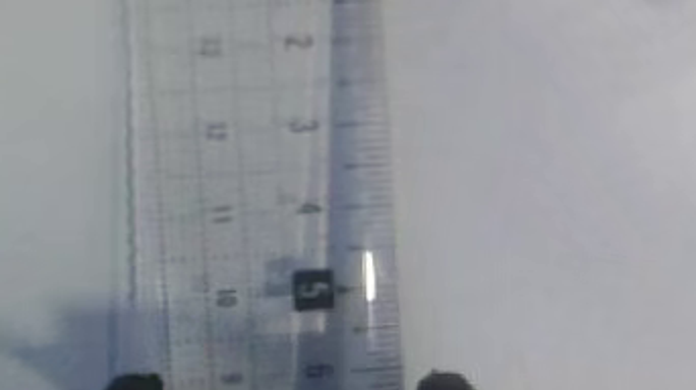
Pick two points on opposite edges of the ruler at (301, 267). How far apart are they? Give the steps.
Actual size: about 3.3 cm
Edge pixels: (130, 277), (394, 262)
Apparent size = sqrt((394 - 130)^2 + (277 - 262)^2) = 264 px
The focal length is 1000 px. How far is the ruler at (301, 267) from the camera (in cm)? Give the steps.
Depth = focal length * actual size / apparent size = 1000 * 3.3 / 264 = 12.5 cm
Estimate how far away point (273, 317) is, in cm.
12.4
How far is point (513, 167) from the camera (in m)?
0.124
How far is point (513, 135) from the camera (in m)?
0.124
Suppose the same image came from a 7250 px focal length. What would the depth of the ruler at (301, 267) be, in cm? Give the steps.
Depth = focal length * actual size / apparent size = 7250 * 3.3 / 264 = 90.6 cm
